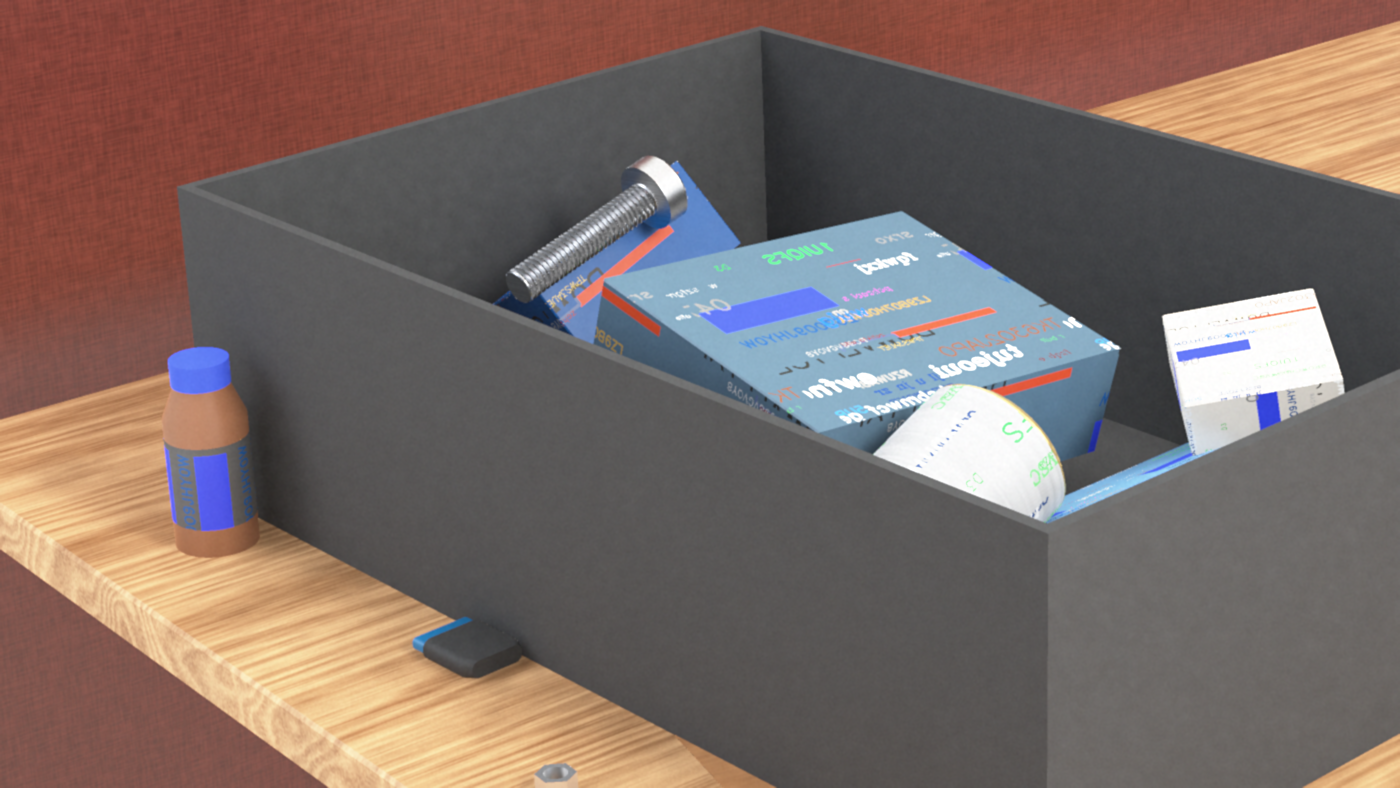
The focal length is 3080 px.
### distance from the bottle at pixel (208, 457) to the box at pixel (860, 332)?
0.34 m

### distance from the bolt at pixel (637, 205) to the surface at (715, 249)?
0.07 m

### distance from the surface at (454, 590) to the surface at (1291, 152)?
0.85 m

### distance from the surface at (1301, 355) to the surface at (694, 97)?
0.49 m

### distance from the surface at (837, 605) to the surface at (1190, 471)?
0.16 m

### What is the depth value of the bolt at pixel (637, 205)?
1.64 m

